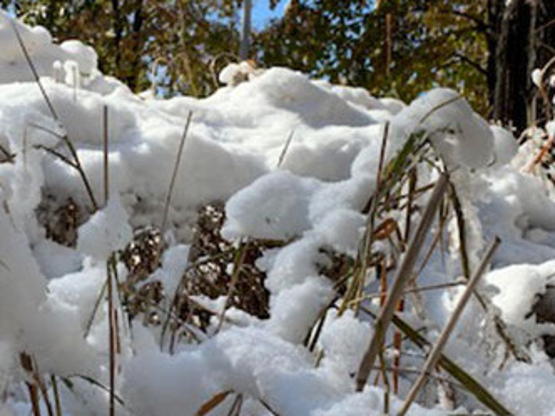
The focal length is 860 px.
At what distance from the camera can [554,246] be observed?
2.25 m

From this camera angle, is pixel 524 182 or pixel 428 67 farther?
pixel 428 67

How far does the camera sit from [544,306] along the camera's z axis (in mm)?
1871

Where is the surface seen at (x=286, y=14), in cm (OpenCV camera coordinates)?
(14, -334, 1503)

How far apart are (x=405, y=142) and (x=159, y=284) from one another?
739mm

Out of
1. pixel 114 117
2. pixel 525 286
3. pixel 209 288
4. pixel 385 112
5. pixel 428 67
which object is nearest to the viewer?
pixel 525 286

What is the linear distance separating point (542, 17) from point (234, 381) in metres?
3.60

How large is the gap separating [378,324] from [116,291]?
415mm

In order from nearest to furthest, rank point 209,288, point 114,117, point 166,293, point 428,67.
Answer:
point 166,293 < point 209,288 < point 114,117 < point 428,67

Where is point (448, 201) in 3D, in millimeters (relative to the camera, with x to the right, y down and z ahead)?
(188, -7, 976)

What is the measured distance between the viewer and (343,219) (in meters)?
1.09

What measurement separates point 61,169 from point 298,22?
13.4 meters

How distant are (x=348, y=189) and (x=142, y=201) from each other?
34.0 inches

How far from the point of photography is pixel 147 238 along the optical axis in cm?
186

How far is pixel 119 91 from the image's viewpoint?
2816mm

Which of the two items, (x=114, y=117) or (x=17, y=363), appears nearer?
(x=17, y=363)

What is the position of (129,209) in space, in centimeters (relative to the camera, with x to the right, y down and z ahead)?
(-33, 0, 191)

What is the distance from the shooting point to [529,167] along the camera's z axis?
2.88m

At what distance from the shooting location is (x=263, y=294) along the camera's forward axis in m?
1.89

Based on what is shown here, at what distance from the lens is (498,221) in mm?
2233

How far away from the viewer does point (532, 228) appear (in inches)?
94.4

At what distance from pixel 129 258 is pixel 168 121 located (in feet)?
2.13
